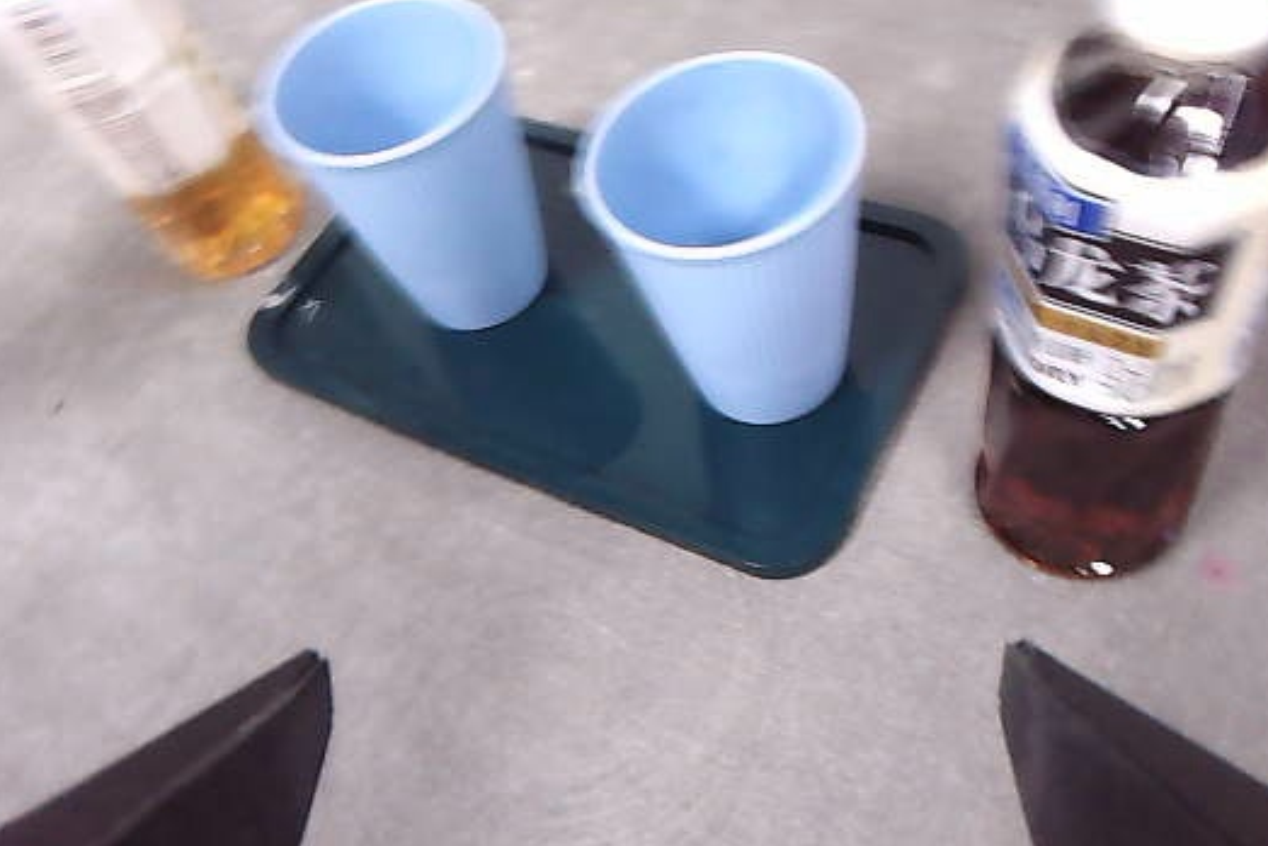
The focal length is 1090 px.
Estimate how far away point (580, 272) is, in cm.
44.8
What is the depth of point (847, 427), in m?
0.385
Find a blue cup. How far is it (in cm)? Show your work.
Position in the image: (389, 98)
Edge pixels: (365, 0), (429, 318)
Size in pixels = √((429 - 365)² + (318 - 0)²) = 324 px
Real size ≈ 11.9 cm
Depth = focal length × real size / size in pixels = 1090 × 11.9 / 324 = 40.0 cm
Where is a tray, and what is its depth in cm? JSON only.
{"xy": [566, 398], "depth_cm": 41.5}
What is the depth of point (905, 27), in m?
0.491
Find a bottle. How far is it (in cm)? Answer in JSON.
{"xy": [1169, 134], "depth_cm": 20.7}
